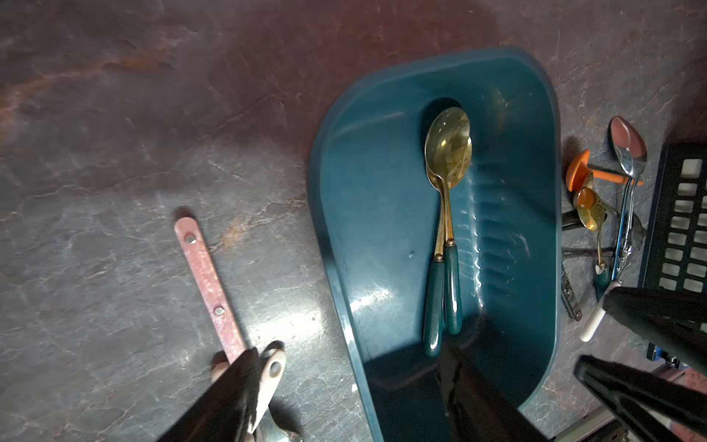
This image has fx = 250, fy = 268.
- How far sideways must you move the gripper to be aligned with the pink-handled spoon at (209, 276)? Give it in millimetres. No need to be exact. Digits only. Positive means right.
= -86
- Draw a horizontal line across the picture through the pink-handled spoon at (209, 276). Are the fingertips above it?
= no
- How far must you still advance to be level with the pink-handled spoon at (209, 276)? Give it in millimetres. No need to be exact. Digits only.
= 58
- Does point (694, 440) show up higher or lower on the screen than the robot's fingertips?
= lower
